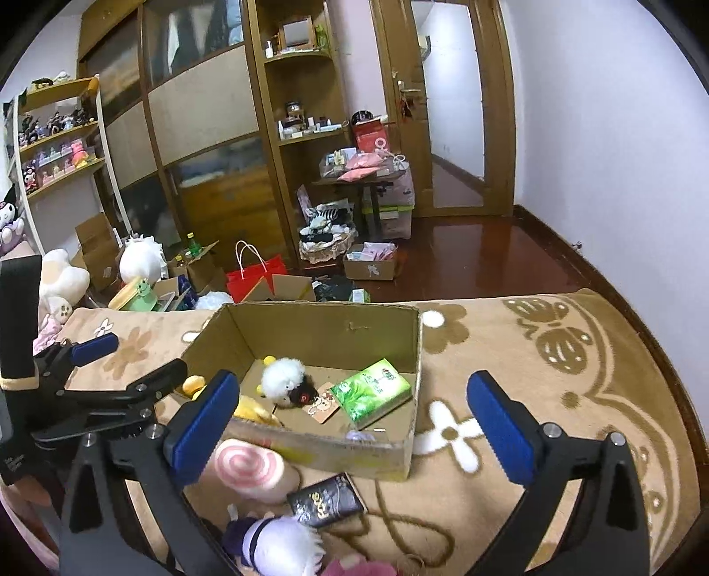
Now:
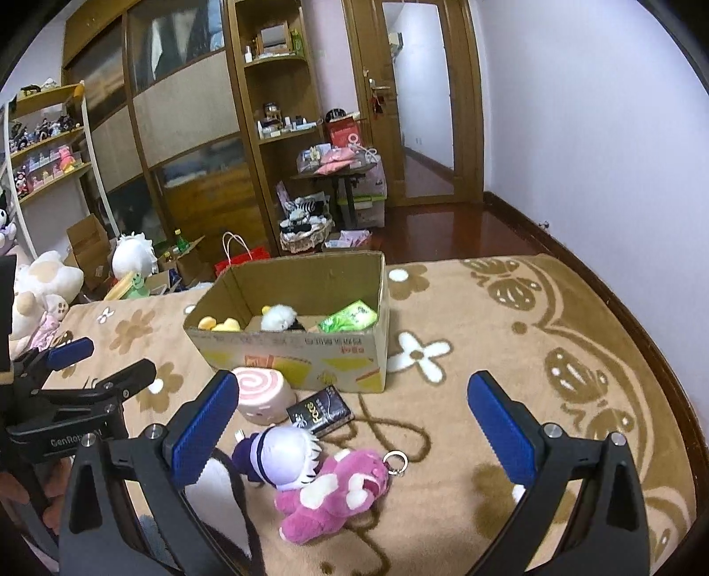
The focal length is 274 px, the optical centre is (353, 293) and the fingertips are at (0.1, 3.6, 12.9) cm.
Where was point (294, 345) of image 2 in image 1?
[299, 425]
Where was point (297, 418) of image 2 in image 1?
[299, 509]
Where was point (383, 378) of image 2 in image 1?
[408, 464]
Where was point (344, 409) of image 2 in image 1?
[356, 504]
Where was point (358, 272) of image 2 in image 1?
[385, 327]
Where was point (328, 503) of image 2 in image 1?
out of view
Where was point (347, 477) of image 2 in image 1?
out of view
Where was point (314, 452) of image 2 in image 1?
[317, 556]
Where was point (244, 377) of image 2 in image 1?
[236, 455]
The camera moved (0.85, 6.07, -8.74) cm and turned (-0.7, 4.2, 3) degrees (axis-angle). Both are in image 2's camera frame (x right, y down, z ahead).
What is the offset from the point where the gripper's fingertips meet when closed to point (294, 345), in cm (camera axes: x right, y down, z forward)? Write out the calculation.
Match in image 1: (299, 425)
Lens distortion: too large to triangulate
Estimated depth ≈ 27.3 cm
Right of the camera ≈ -6.1 cm
Down from the camera ≈ 5.3 cm
Offset = (right, down, depth) - fingertips = (-6.1, 5.3, 27.3) - (0.1, 3.6, 12.9) = (-6.2, 1.7, 14.4) cm
Between the fingers? no
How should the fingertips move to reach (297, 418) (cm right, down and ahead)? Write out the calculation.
Match in image 1: (299, 509)
Lens distortion: too large to triangulate
Estimated depth ≈ 27.6 cm
Right of the camera ≈ -6.3 cm
Down from the camera ≈ 13.8 cm
Offset = (right, down, depth) - fingertips = (-6.3, 13.8, 27.6) - (0.1, 3.6, 12.9) = (-6.4, 10.2, 14.7) cm
Between the fingers? no
